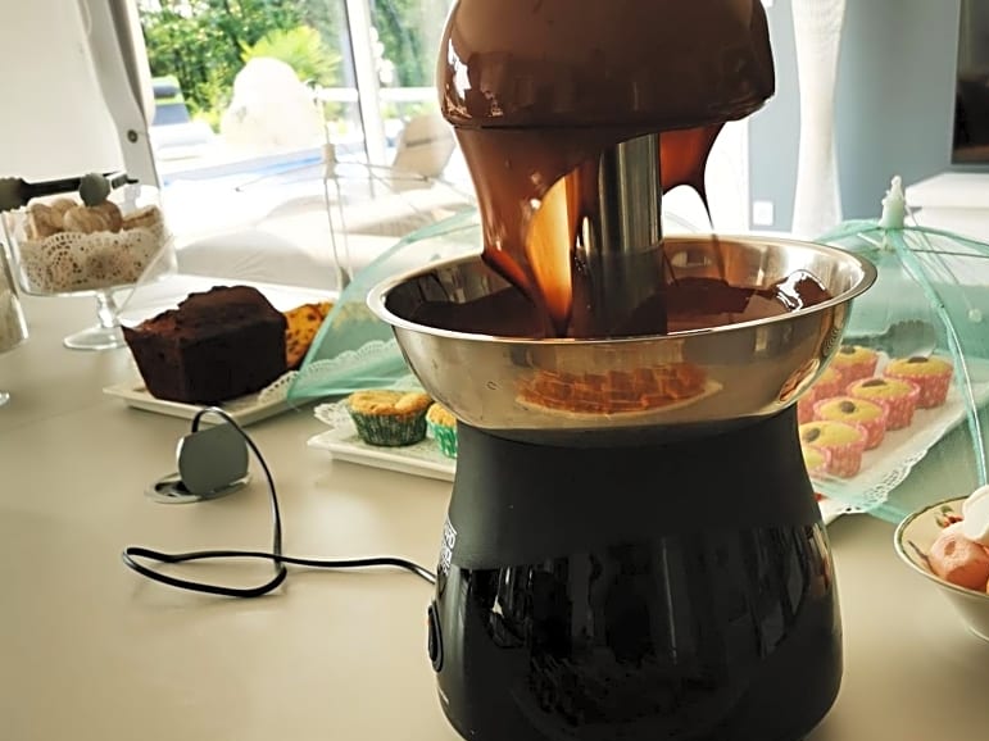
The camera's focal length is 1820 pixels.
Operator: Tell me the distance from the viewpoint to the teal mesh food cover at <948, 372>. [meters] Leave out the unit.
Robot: 1.116
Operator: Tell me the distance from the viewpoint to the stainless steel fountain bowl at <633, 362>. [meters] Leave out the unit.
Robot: 0.722
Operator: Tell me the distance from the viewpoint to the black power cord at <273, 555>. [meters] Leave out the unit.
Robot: 1.067
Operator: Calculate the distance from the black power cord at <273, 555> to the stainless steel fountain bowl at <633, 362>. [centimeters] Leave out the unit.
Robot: 40.7
